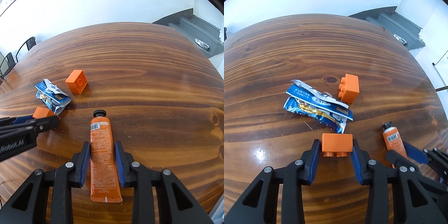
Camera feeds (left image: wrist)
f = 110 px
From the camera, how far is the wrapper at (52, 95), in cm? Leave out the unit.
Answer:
15.1
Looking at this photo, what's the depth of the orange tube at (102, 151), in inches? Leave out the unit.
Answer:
4.0
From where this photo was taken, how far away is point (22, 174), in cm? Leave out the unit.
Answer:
10.9
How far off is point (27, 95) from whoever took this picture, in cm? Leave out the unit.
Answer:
20.5
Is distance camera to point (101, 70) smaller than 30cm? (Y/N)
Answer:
Y
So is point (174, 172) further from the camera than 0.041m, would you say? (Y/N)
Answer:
Y
